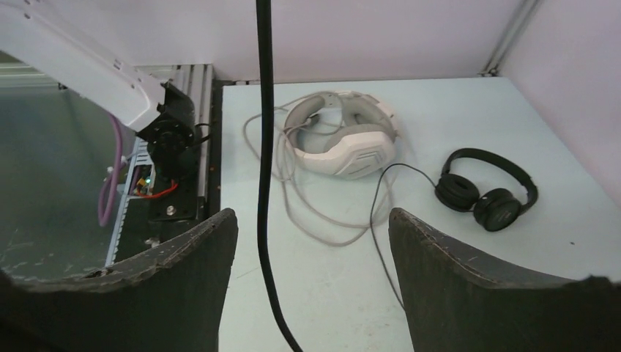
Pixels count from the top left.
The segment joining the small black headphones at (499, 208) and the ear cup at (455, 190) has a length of 67 mm.
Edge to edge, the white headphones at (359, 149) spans 193 mm.
